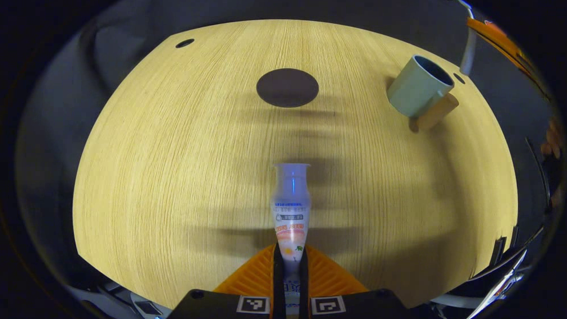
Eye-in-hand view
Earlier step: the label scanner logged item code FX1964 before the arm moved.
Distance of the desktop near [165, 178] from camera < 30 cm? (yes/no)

Yes.

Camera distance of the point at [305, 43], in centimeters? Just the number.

26.7

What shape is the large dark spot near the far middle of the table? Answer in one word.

Round

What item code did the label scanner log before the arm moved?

FX1964

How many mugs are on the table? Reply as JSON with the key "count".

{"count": 1}

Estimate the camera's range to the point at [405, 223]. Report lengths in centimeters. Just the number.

15.5

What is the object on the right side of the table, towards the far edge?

A mug with a handle

